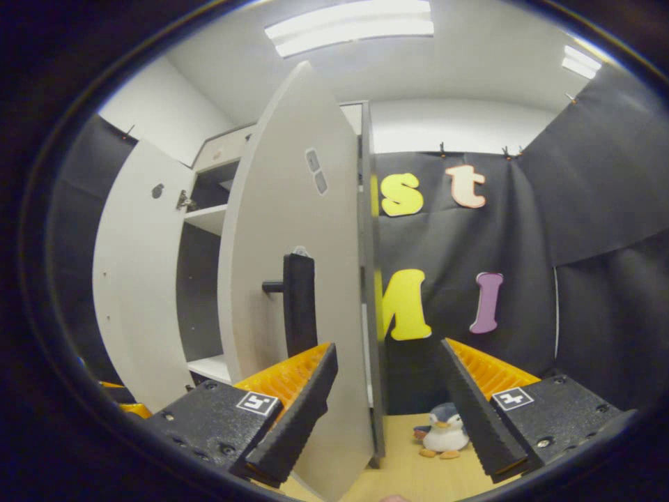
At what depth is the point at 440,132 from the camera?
3.572 ft

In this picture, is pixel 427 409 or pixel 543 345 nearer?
pixel 543 345

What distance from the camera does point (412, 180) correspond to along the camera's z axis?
927mm

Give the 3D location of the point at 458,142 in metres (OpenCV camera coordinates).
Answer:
(0.654, -0.702, 0.971)

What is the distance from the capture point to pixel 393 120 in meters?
1.222

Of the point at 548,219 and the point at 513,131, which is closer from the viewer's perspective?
the point at 548,219

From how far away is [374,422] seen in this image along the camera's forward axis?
0.991 ft

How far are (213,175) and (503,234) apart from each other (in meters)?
1.071

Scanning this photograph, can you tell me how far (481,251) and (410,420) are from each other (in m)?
0.881

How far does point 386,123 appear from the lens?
1.223 meters

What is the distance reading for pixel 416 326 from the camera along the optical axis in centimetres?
74.5

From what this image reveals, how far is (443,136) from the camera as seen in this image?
1.037 meters

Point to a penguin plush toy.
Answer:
(444, 432)

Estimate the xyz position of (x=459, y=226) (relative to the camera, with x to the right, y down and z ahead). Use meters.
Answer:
(0.485, -0.111, 0.774)

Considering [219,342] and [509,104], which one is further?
[509,104]

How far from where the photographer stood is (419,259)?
799 millimetres

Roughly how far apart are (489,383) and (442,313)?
0.768 metres

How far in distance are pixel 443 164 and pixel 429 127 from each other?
456mm
